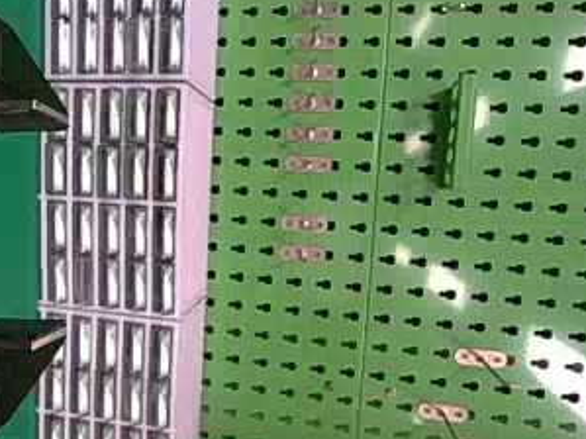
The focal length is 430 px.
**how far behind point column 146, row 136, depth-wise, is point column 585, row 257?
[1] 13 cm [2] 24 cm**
1

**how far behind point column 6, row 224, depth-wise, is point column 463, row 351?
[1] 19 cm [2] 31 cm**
1

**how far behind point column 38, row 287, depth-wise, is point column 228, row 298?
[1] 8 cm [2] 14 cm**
2

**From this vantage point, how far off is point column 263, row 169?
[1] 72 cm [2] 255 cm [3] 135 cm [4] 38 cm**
1

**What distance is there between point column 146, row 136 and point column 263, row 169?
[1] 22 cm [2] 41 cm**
1

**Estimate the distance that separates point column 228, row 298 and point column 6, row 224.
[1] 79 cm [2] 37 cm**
2

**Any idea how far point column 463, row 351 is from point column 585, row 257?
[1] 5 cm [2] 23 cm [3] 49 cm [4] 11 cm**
2

